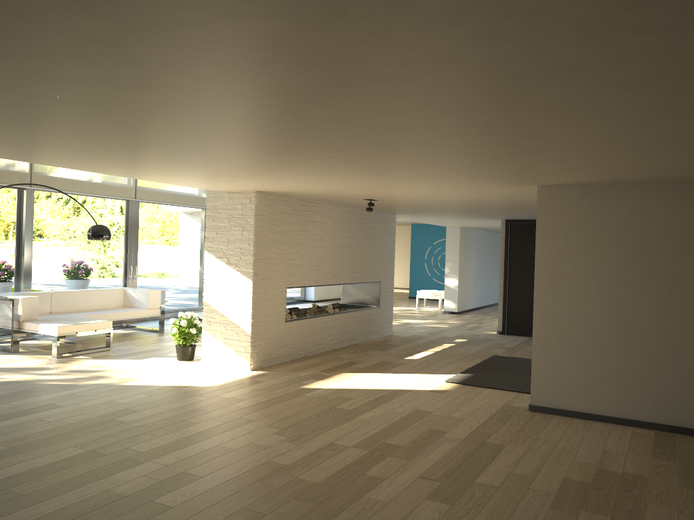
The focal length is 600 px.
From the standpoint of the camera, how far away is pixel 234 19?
1.64 meters

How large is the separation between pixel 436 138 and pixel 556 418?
2.93m

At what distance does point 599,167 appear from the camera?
4.08 m

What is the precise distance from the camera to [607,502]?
3.29 meters

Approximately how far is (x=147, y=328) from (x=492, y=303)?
958 cm

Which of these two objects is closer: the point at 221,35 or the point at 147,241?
the point at 221,35

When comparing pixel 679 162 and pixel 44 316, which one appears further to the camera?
pixel 44 316

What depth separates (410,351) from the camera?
8111mm

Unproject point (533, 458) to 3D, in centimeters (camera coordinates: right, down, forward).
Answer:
(123, 136, 397)

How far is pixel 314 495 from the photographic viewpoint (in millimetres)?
3260

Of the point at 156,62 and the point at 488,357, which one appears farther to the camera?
the point at 488,357

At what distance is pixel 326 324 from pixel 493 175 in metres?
3.83

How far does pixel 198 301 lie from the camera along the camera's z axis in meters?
11.6

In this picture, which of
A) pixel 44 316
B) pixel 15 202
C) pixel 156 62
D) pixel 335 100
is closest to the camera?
pixel 156 62

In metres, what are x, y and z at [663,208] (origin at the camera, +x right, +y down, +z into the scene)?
(2.48, -0.34, 4.72)

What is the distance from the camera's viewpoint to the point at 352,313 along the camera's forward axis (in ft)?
28.0

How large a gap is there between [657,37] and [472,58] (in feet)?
1.71

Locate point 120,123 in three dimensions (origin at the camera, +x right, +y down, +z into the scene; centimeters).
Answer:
(-117, -67, 310)

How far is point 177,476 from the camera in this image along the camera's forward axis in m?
3.47

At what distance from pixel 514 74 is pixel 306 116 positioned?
1.06m

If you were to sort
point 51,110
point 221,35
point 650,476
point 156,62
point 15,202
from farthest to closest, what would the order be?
point 15,202 > point 650,476 > point 51,110 > point 156,62 > point 221,35

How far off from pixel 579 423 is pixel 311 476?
246 cm

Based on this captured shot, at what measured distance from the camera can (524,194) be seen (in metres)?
6.01
